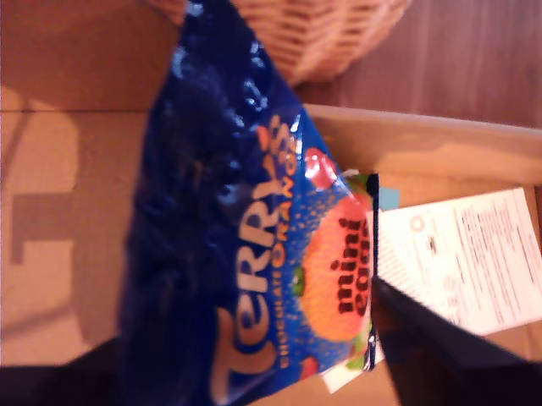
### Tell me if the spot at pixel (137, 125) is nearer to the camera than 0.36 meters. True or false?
true

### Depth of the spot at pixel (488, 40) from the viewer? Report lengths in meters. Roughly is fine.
0.27 meters

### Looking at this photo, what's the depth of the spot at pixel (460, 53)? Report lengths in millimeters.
260 millimeters

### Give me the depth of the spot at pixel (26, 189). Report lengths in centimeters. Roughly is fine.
19 centimeters

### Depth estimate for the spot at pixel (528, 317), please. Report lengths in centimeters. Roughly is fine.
23 centimeters

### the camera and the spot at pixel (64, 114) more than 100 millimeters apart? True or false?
true

